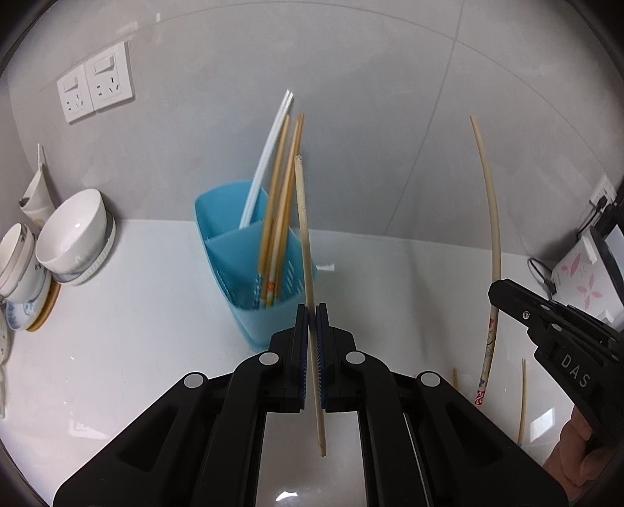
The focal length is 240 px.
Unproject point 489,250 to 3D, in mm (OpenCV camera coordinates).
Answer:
(400, -14, 425)

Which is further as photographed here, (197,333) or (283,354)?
(197,333)

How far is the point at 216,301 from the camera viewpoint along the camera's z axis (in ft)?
1.02

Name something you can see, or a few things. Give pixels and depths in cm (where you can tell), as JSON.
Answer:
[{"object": "blue perforated utensil holder", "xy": [250, 273]}, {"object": "plain wooden chopstick", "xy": [304, 234], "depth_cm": 13.6}]

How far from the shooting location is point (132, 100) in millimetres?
202

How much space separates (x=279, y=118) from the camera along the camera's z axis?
0.23 metres

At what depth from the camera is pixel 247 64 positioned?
0.19 metres

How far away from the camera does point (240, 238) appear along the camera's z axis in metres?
0.23

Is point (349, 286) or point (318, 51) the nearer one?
point (318, 51)

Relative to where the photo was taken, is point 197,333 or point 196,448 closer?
point 196,448

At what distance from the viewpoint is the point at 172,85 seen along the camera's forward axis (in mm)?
200

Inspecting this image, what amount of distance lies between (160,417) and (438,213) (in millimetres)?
423

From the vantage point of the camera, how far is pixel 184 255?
0.35m

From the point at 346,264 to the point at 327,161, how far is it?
0.16 meters

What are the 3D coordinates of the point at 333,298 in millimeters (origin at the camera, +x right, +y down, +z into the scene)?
(34, 59, 334)

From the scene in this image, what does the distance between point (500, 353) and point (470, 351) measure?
77mm

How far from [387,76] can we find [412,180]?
6.17 inches

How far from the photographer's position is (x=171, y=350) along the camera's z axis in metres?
0.26
